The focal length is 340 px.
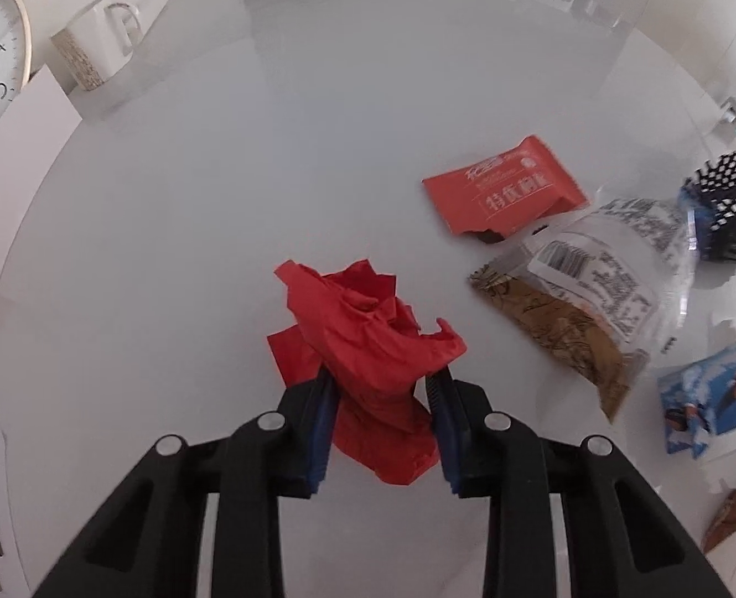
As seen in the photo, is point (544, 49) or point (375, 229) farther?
point (544, 49)

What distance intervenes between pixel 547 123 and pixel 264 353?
0.238 metres

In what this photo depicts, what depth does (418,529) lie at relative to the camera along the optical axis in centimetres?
12.3

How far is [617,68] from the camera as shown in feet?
0.788

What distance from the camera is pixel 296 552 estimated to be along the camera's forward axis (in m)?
0.119

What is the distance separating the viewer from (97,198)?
18.1 cm

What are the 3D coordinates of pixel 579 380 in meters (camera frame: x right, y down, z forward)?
(0.104, 0.042, 0.142)

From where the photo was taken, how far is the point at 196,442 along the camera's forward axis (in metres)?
0.135

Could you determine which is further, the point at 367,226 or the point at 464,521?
the point at 367,226

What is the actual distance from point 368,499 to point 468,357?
78 millimetres

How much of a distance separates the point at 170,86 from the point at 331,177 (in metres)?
0.200

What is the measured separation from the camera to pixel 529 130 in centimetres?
19.4

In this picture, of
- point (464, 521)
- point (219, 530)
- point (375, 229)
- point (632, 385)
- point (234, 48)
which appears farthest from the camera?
point (234, 48)

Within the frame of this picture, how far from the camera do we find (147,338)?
0.493 ft

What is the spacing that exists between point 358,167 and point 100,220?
0.591ft

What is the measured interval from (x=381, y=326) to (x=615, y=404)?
0.334ft

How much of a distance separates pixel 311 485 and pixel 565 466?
5.8 cm

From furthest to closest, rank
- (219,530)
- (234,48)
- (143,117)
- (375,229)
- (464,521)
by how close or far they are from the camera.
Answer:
(234,48), (143,117), (375,229), (464,521), (219,530)

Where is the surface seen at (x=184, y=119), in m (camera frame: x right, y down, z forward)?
(-0.140, -0.131, 0.202)

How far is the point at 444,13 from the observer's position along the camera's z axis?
255 mm

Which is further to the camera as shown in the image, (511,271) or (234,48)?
(234,48)

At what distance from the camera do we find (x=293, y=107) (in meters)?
0.200

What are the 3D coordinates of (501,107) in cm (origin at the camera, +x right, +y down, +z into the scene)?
(9.5, -13.6, 20.1)
